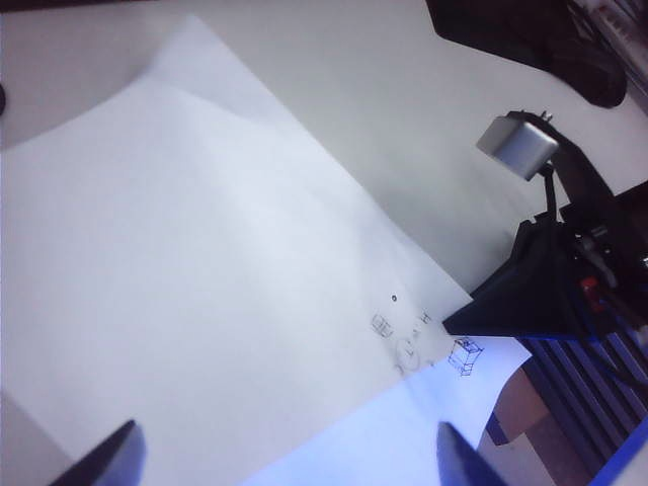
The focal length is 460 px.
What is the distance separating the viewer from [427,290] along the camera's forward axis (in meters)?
0.30

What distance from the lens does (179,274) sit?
0.792ft

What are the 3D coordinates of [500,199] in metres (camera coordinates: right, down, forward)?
(0.137, -0.036, 0.376)

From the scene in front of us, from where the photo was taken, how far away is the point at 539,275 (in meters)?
0.26

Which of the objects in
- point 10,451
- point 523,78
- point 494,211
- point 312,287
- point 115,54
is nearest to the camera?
point 10,451

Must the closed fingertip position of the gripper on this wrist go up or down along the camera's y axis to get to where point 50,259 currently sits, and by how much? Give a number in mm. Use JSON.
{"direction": "up", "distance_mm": 31}

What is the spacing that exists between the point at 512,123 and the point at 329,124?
14.6 centimetres

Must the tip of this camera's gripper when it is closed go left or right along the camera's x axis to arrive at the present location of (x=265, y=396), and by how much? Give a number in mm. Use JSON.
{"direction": "left", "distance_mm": 24}

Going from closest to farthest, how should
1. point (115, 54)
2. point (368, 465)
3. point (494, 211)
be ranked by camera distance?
point (368, 465), point (115, 54), point (494, 211)

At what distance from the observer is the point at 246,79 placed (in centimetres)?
33.0

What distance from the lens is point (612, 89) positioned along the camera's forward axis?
0.52 m

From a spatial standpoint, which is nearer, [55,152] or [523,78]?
[55,152]

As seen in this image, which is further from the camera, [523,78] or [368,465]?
[523,78]

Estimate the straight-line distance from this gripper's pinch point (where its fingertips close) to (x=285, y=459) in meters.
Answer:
0.14

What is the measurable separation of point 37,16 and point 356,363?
0.950 ft

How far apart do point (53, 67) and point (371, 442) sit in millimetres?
280

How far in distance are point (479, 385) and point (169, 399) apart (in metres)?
0.18

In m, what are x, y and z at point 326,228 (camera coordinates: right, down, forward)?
(-0.004, -0.010, 0.293)

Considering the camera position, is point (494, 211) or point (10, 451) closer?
point (10, 451)

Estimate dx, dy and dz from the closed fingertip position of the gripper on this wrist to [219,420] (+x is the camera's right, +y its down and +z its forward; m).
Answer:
(-0.044, 0.044, 0.120)

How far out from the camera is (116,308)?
222mm

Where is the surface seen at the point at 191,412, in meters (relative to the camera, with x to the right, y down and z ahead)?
(-0.065, 0.077, 0.212)

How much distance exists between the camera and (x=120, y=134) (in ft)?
0.88

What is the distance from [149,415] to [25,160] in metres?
0.15

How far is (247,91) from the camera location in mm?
325

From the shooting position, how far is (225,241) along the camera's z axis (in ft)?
0.86

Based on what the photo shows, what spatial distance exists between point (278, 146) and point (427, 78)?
0.19 m
